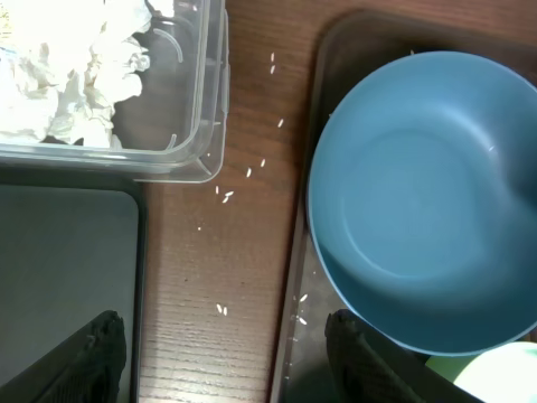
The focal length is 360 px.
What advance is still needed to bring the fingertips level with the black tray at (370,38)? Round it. 10 in forward.
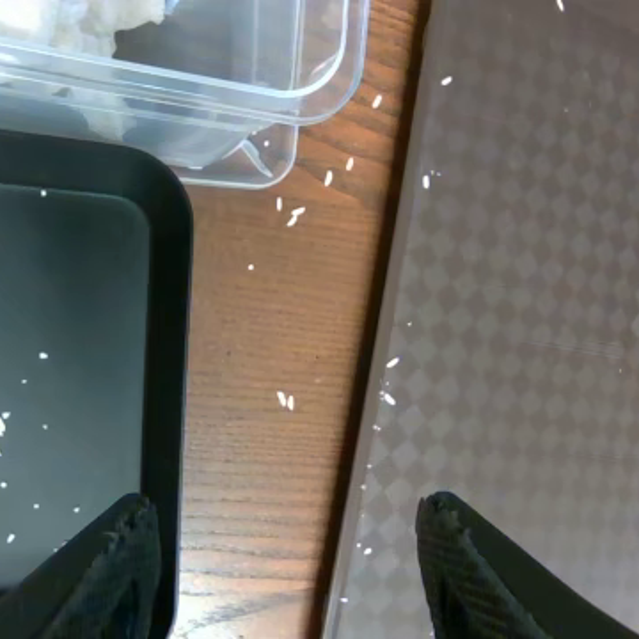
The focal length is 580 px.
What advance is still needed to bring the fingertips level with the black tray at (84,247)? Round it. 6 in forward.
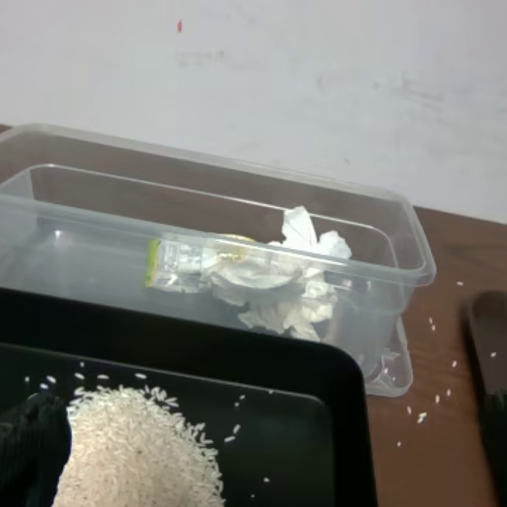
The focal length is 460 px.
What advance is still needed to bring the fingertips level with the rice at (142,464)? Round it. 4 in forward.
